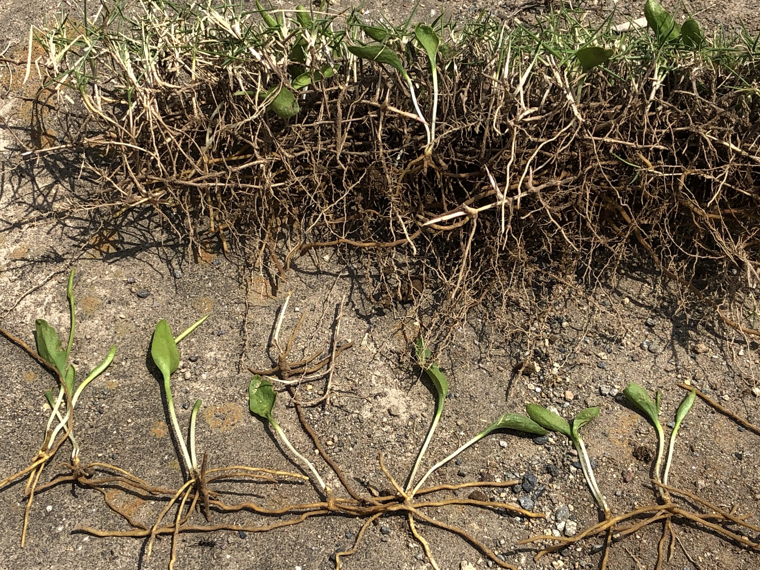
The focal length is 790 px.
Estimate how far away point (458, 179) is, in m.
0.281
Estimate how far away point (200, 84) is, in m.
0.279
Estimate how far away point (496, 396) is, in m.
0.279
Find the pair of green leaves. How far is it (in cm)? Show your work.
Pixel: (560, 421)
Edge pixels: (527, 414), (596, 416)
Apparent span = sqrt((596 - 527)^2 + (416 - 414)^2) = 69 px
Actual span: about 2.4 cm
Distance from the camera = focal length * actual span / apparent span = 790 * 2.4 / 69 = 27.5 cm
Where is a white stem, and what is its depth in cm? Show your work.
Pixel: (424, 447)
Edge pixels: (406, 491), (441, 403)
Apparent span = sqrt((441 - 406)^2 + (491 - 403)^2) = 95 px
Actual span: about 3.3 cm
Distance from the camera = focal length * actual span / apparent span = 790 * 3.3 / 95 = 27.4 cm
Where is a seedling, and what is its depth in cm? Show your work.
Pixel: (575, 438)
Edge pixels: (534, 404), (609, 517)
Apparent span = sqrt((609 - 534)^2 + (517 - 404)^2) = 136 px
Actual span: about 4.7 cm
Distance from the camera = focal length * actual span / apparent span = 790 * 4.7 / 136 = 27.3 cm
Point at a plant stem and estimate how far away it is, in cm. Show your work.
Pixel: (175, 422)
Edge pixels: (163, 375), (190, 473)
Apparent span = sqrt((190 - 163)^2 + (473 - 375)^2) = 102 px
Actual span: about 3.4 cm
Distance from the camera = focal length * actual span / apparent span = 790 * 3.4 / 102 = 26.3 cm
